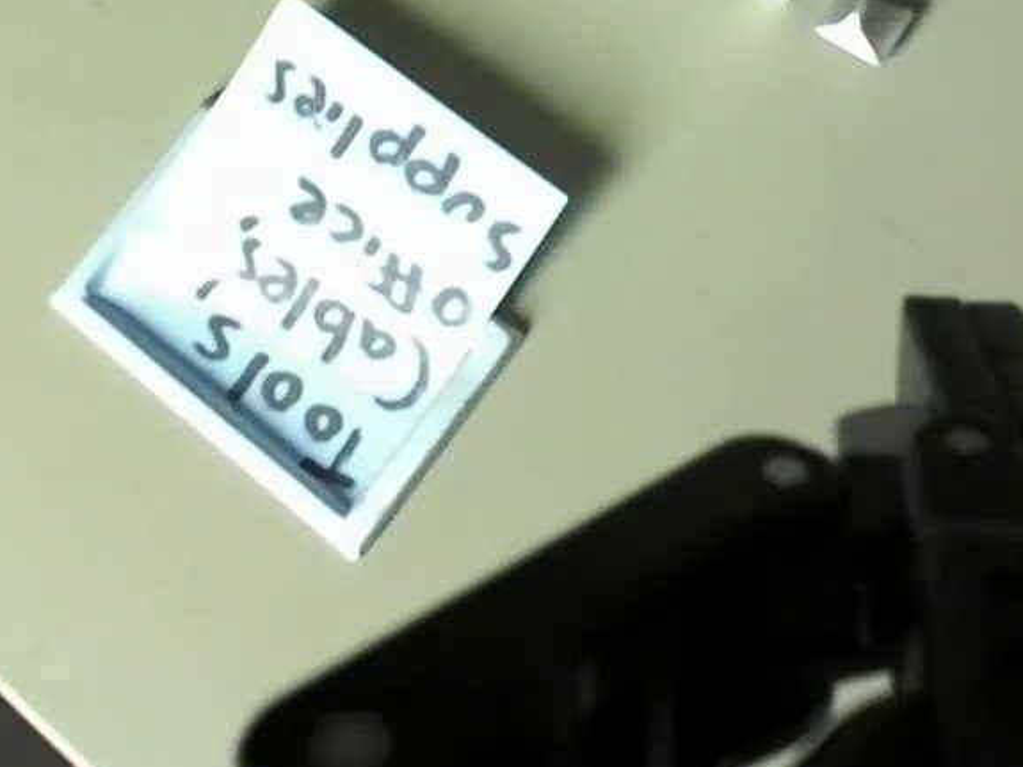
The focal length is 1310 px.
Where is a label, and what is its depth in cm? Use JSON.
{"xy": [338, 232], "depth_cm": 26.6}
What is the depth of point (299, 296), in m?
0.265
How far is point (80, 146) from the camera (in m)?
0.285
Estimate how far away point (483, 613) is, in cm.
10.4
